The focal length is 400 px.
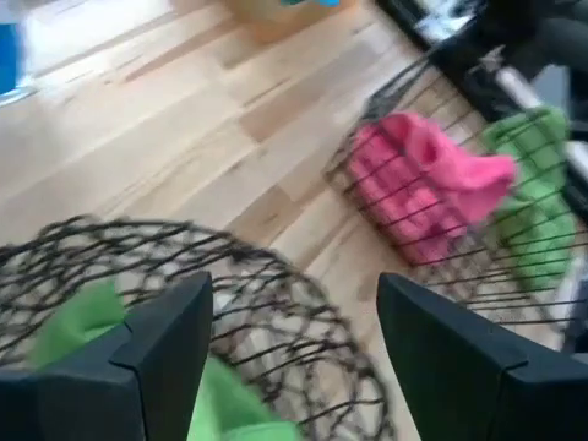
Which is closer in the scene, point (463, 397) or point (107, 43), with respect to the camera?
point (463, 397)

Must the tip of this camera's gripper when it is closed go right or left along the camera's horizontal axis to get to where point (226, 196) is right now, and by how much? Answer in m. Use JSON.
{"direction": "left", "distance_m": 0.072}

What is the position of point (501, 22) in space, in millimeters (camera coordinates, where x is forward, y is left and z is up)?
(587, -294, 282)

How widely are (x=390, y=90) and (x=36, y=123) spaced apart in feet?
1.487

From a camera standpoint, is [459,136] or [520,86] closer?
[459,136]

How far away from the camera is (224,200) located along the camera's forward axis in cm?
39.9

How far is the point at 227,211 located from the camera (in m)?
0.396

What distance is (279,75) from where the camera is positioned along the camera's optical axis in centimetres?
49.8

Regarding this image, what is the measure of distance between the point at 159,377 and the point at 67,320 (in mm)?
208

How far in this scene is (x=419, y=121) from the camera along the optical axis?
0.434 m

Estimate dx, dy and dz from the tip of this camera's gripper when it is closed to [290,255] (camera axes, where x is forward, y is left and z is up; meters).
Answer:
(0.301, 0.006, -0.016)

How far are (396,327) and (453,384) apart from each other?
2.2cm

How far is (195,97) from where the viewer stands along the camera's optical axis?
429 mm

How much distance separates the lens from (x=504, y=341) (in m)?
0.071

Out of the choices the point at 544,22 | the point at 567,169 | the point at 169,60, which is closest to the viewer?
the point at 169,60

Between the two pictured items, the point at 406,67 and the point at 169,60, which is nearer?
the point at 169,60

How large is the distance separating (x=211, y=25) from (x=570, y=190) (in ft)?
2.008

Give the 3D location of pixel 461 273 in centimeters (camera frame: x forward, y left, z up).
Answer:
(51.0, -20.7, -6.7)

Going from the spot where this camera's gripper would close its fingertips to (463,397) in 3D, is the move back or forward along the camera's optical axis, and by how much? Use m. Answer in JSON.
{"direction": "back", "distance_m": 0.038}

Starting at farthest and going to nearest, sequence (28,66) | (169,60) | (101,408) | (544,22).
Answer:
(544,22) → (169,60) → (28,66) → (101,408)

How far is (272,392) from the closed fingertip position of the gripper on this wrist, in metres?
0.264

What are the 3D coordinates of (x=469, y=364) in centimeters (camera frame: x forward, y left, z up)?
(7.0, -3.0, -2.5)

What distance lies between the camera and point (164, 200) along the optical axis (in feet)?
1.213

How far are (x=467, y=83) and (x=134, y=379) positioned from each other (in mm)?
706

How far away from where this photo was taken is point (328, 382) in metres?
0.380

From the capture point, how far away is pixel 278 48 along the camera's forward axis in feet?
1.690

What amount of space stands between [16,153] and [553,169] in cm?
67.7
